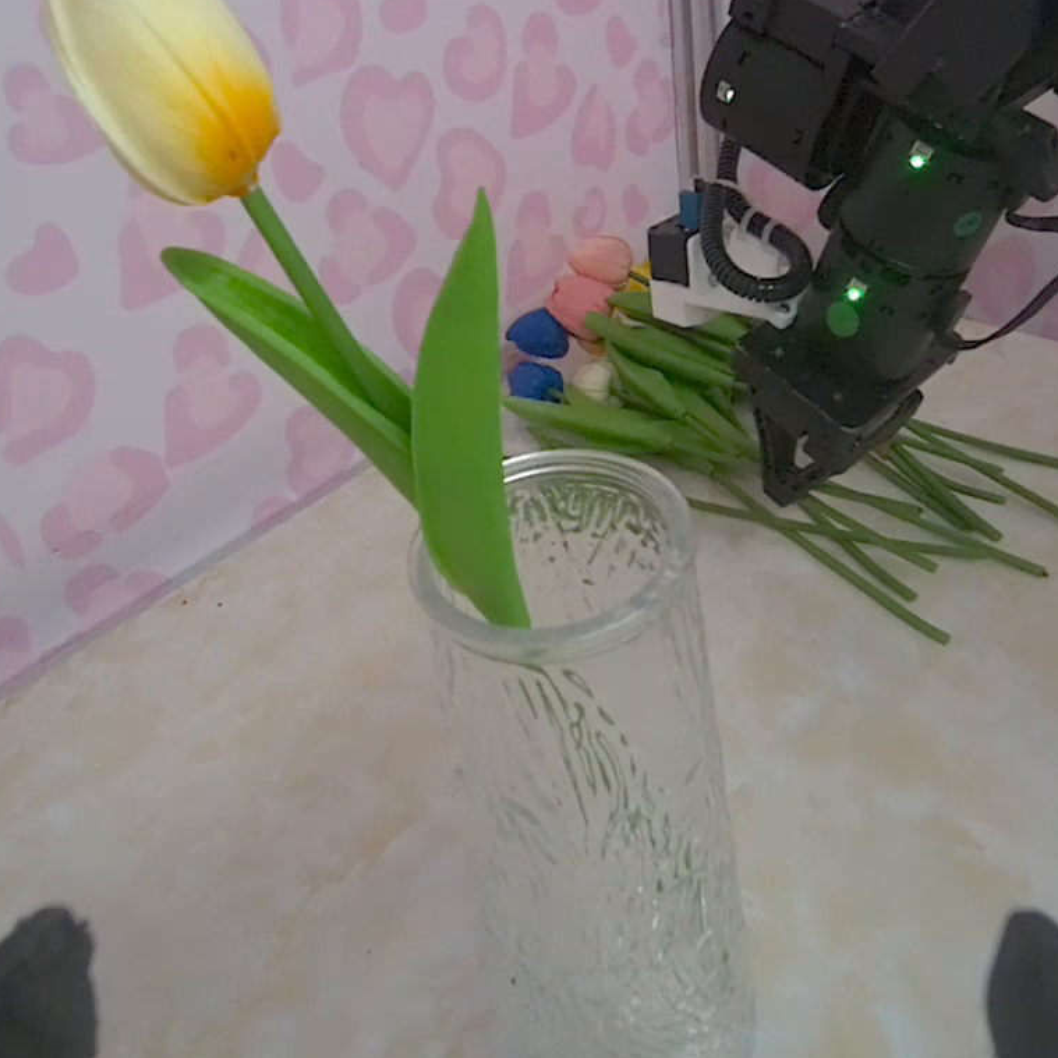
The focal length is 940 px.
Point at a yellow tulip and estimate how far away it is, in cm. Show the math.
Position in the image: (159, 55)
Endpoints: (88, 111), (233, 14)
Size in pixels = sqrt((233 - 88)**2 + (111 - 14)**2) = 174 px
Actual size ~ 2.9 cm
Depth = focal length * actual size / size in pixels = 940 * 2.9 / 174 = 15.7 cm
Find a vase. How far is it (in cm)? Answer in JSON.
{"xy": [577, 699], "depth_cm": 20.5}
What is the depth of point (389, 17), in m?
0.59
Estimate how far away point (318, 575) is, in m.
0.54
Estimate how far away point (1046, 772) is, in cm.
37.0
